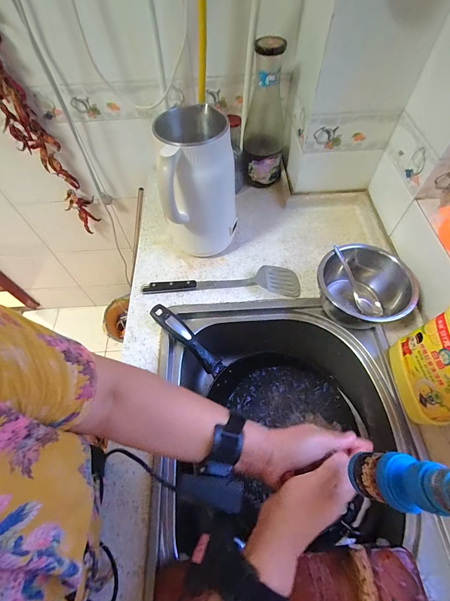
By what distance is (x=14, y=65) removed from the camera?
59.3 centimetres

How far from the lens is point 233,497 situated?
0.306 meters

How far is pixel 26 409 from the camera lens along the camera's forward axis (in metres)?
0.221

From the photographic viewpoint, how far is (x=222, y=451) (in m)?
0.319

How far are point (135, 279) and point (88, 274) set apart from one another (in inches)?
30.14

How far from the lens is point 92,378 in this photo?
0.278 meters

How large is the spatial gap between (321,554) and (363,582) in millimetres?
52

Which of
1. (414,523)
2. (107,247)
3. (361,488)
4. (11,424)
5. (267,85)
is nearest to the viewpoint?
(11,424)

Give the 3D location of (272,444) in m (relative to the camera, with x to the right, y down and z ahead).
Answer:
(0.056, 0.170, 0.333)

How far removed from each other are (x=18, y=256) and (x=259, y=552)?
1302 mm

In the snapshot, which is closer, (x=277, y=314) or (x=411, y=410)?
(x=411, y=410)

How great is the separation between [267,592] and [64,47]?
931 mm

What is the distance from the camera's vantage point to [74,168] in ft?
2.682

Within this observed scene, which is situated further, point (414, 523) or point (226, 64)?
point (226, 64)

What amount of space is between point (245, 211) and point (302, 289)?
0.286 metres

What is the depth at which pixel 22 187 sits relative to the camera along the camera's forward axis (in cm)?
85.3

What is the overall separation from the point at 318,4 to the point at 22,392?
82.6 cm

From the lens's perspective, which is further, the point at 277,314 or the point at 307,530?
the point at 277,314

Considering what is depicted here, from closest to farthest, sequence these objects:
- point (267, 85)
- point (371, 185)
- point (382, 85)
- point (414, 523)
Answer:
point (414, 523) < point (382, 85) < point (267, 85) < point (371, 185)

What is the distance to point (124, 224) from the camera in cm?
103.3

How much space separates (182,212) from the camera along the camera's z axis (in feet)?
1.789

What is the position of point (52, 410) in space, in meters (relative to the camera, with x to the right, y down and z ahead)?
(-0.147, 0.094, 0.241)

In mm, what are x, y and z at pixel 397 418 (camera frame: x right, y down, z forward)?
(299, 204, 488)
